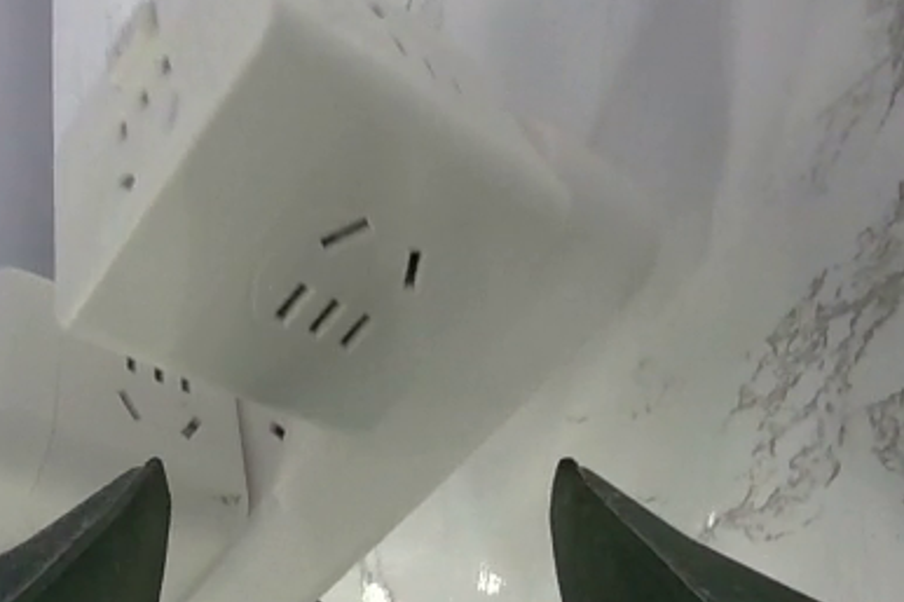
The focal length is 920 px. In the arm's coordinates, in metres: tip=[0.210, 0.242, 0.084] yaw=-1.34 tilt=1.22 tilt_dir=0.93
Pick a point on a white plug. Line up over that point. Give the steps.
White plug: pixel (29, 415)
Where the gripper would land: (682, 447)
Offset right in the picture ≈ -0.038 m
Offset up in the picture ≈ 0.011 m
Picture right, in the arm's axes = (cos(yaw), sin(yaw)) = (cos(-1.34), sin(-1.34)) = (0.229, -0.973)
Picture up, in the arm's axes = (-sin(yaw), cos(yaw)) = (0.973, 0.229)
Move = offset right × picture right + offset up × picture up = -0.038 × (0.229, -0.973) + 0.011 × (0.973, 0.229) = (0.002, 0.039) m
Goal = tip + move = (0.210, 0.242) + (0.002, 0.039) = (0.212, 0.281) m
Length of the move = √(0.002² + 0.039²) = 0.039 m
Lined up to begin with (within 0.02 m)? 0.039 ≥ 0.02, so no
